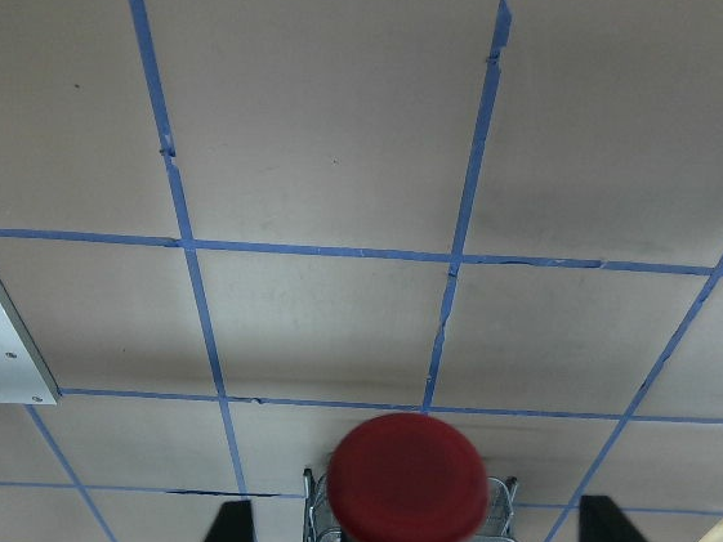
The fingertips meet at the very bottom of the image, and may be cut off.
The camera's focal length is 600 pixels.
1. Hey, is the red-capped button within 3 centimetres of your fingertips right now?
yes
